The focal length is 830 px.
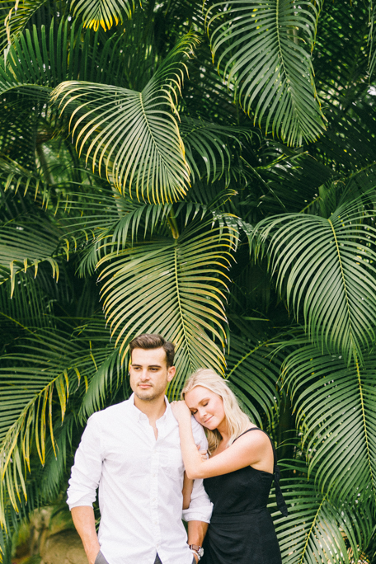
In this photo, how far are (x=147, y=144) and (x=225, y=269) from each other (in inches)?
40.3

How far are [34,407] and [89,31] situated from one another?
2.05 meters

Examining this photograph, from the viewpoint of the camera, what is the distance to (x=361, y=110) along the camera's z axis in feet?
15.1

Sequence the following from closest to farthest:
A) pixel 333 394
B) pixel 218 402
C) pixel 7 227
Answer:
1. pixel 218 402
2. pixel 333 394
3. pixel 7 227

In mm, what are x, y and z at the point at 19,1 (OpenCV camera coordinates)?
(-859, -1427, 4271)

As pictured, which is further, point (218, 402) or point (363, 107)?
point (363, 107)

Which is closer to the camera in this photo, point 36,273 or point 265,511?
point 265,511

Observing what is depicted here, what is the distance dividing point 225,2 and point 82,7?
724 mm

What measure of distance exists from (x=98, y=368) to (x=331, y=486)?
1350 mm

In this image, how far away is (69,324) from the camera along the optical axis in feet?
15.9

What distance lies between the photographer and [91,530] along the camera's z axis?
3266mm

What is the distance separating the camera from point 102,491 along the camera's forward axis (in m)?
3.26

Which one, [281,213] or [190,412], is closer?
[190,412]

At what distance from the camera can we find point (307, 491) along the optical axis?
4.08m

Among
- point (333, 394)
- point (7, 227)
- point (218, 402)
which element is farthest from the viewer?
point (7, 227)

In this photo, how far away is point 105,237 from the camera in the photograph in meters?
4.25

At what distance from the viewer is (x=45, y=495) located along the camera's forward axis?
469 cm

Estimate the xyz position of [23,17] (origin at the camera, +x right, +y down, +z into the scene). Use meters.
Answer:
(-0.86, -1.38, 4.38)

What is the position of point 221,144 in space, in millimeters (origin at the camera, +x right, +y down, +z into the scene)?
(171, -702, 4273)

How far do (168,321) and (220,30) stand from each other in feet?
5.34

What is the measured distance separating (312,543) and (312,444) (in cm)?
48

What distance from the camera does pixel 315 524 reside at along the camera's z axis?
155 inches

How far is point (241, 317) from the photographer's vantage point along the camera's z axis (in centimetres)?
447
